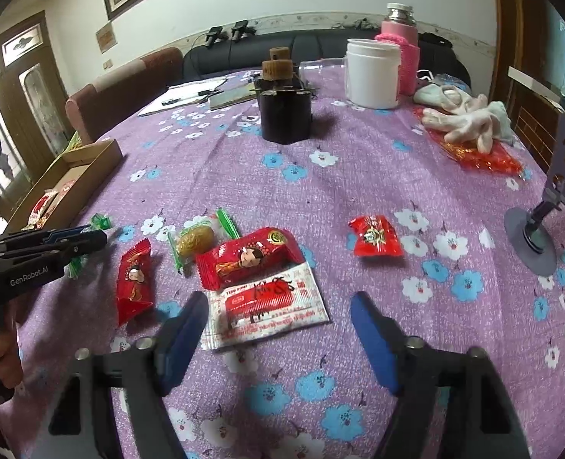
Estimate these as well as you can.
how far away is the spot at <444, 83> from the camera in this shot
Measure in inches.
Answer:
27.6 inches
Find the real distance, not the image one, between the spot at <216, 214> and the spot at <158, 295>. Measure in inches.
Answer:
3.1 inches
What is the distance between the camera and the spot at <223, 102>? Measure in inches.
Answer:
14.8 inches
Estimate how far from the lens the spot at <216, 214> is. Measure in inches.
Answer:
7.4 inches
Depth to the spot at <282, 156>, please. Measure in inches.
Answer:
9.0 inches
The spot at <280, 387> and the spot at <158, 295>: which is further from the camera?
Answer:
The spot at <158, 295>
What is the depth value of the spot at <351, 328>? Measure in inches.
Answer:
4.7 inches
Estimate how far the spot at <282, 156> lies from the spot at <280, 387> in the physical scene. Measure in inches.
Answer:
7.9 inches
